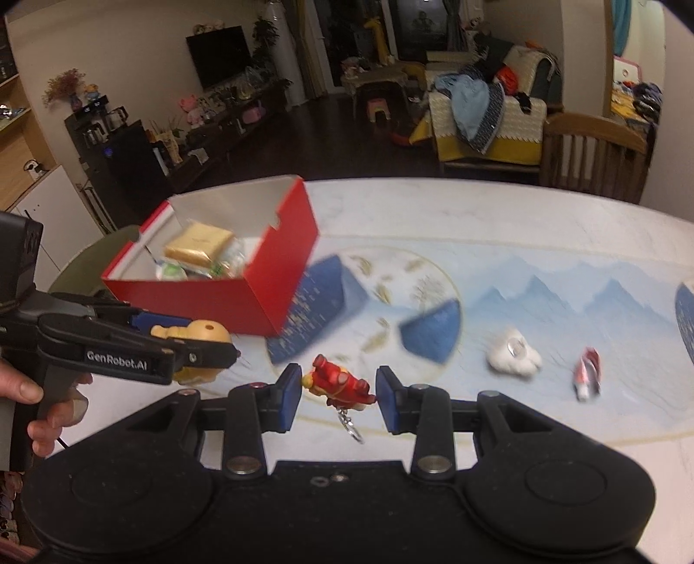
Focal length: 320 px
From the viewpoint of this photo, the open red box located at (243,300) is 0.35 m away.
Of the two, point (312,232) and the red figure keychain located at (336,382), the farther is point (312,232).
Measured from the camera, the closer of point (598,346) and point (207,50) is point (598,346).
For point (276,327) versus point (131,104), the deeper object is point (131,104).
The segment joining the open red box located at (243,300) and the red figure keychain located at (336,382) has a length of 0.24 m.
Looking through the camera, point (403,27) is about 3.30 m away.
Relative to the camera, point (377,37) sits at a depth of 3.41 m.
